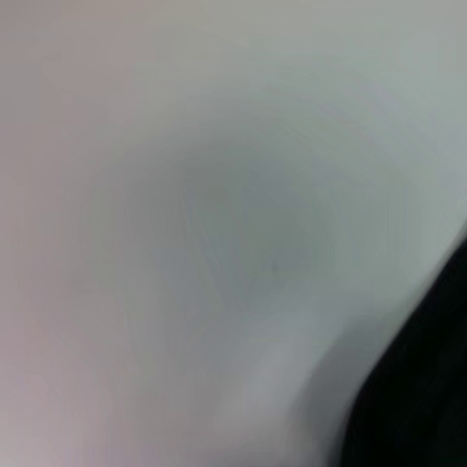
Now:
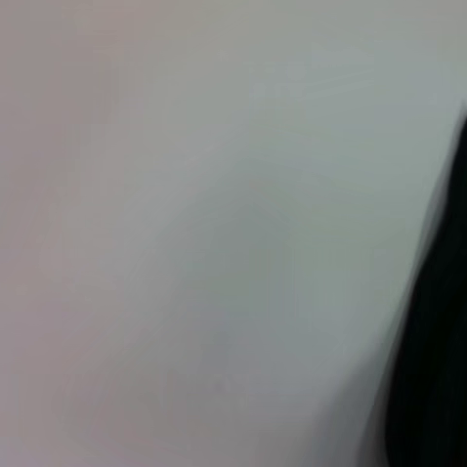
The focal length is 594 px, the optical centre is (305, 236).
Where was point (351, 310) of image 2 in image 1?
[388, 263]
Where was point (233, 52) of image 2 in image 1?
out of view
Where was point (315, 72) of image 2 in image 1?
[434, 29]
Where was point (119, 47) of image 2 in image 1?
out of view
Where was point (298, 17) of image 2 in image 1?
out of view
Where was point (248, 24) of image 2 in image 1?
out of view
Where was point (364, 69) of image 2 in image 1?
out of view
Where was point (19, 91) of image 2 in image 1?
out of view
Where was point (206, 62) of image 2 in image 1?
out of view
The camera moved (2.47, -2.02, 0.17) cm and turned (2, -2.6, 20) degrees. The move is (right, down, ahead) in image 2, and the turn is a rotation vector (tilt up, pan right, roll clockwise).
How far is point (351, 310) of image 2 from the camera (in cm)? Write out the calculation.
In image 1: (388, 263)
Lens distortion: small
Corrected for the turn = (388, 263) rotated by (-2, 2.6, -20) degrees = (423, 249)
Parallax in x = 423 − 351 = 72 px
Pixels from centre = 423 − 305 = 118 px
Depth = (focal length × move right − pixels from centre × move ahead) ÷ parallax = (594 × 2.47 − 118 × 0.17) ÷ 72 = (1467.18 − 20.06) ÷ 72 = 1447.12 ÷ 72 = 20.1 cm
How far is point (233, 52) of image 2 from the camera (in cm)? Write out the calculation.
In image 1: out of view, so can't triangulate
Depth ≈ 18.3 cm
